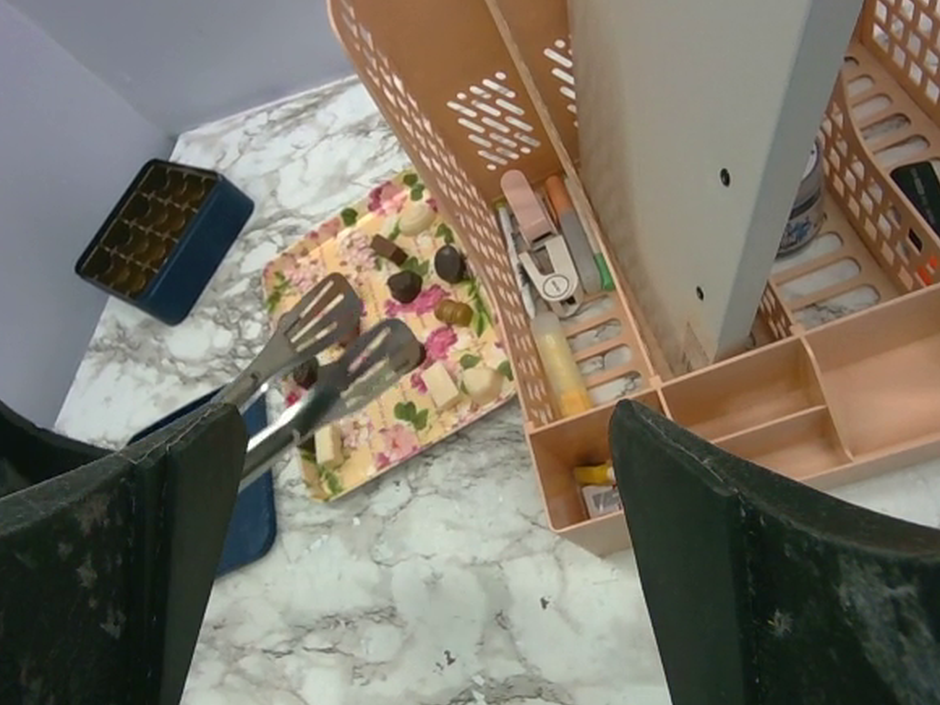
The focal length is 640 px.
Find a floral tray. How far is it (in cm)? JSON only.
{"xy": [402, 423], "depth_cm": 53.6}
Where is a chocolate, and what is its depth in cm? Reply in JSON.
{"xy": [405, 282], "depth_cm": 58.2}
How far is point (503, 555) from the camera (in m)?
0.453
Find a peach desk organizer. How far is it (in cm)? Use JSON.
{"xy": [850, 399], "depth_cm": 37.6}
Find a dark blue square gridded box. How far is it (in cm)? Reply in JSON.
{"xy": [169, 232], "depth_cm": 75.8}
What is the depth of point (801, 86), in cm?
21.4
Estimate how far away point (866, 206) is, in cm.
40.3
